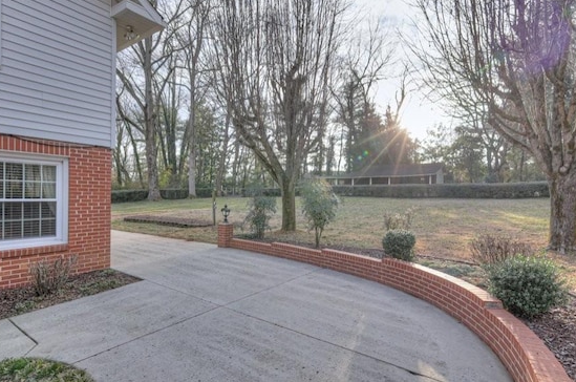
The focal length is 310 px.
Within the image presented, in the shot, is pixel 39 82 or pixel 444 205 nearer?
pixel 39 82

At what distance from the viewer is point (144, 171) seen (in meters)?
35.5

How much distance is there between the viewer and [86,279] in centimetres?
513

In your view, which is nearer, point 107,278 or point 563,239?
point 107,278

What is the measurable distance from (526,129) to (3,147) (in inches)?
362

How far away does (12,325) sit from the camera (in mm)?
3556

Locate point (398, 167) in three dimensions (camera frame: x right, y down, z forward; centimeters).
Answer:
(1192, -248, 3371)

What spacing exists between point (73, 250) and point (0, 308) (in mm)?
1331

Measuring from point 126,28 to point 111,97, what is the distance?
1686mm

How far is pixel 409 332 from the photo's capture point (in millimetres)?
3306

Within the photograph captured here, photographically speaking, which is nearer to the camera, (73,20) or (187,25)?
(73,20)

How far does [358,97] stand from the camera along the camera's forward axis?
106 feet

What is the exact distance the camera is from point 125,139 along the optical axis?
113 ft

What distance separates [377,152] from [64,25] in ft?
110

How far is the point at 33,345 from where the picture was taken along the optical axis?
122 inches

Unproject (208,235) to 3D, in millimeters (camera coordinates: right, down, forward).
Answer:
(-2419, 1378, 9579)

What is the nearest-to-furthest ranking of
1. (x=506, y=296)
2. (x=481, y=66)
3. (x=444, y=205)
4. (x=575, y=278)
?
(x=506, y=296), (x=575, y=278), (x=481, y=66), (x=444, y=205)

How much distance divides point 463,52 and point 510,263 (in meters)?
4.52

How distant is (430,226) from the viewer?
10.6 metres

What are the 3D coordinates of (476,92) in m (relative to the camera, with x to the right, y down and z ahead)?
(3.87, -2.00, 6.43)

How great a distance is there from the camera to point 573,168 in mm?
6218

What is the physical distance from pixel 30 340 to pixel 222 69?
7655 mm

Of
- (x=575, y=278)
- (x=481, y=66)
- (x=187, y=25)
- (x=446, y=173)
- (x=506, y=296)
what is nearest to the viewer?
(x=506, y=296)
